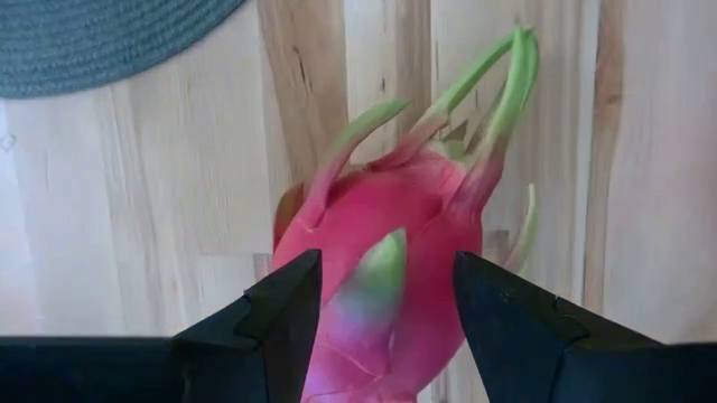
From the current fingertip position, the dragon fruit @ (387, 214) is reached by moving 0 cm left, 1 cm up and 2 cm forward.
